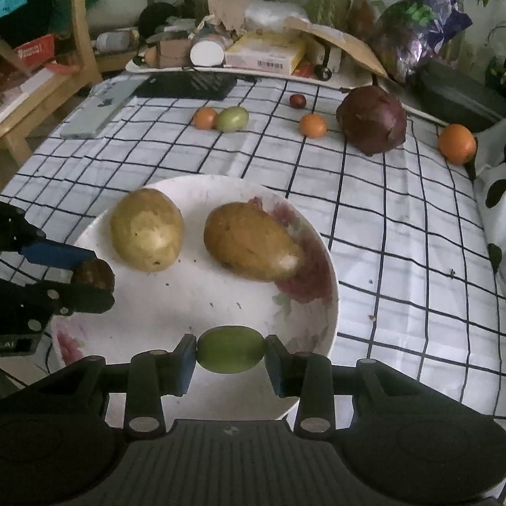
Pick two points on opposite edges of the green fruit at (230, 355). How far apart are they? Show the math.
Physical size ≈ 2.3 cm
Opposite edges: (230, 325), (230, 373)
Apparent size = 373 − 325 = 48 px
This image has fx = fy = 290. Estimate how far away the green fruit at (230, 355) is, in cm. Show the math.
Depth = focal length × physical size / apparent size = 290 × 2.3 / 48 = 13.9 cm
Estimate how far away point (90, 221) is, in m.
0.259
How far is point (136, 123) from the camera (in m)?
0.335
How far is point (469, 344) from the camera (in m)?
0.175
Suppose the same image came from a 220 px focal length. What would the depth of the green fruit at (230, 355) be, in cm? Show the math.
Depth = focal length × physical size / apparent size = 220 × 2.3 / 48 = 10.5 cm
